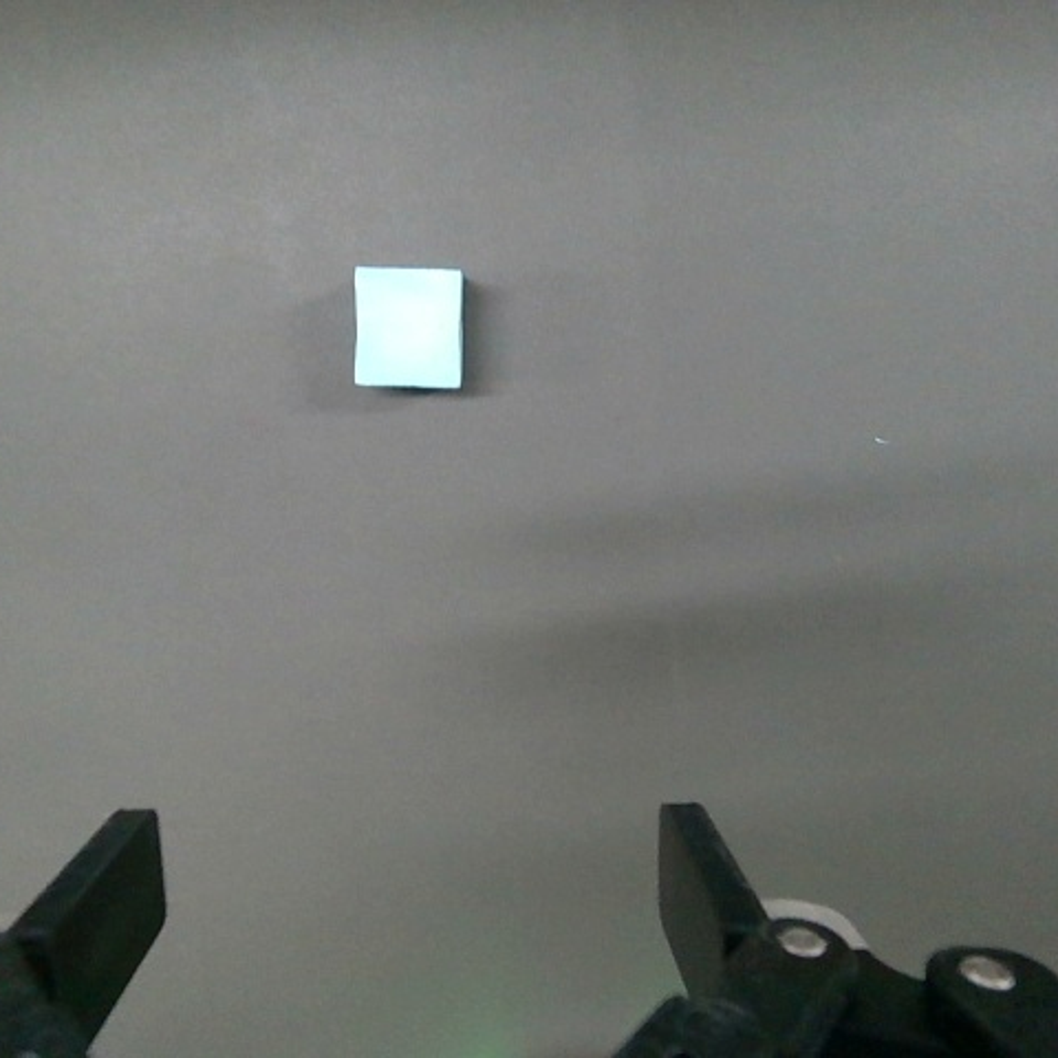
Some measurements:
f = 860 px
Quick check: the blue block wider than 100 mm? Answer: no
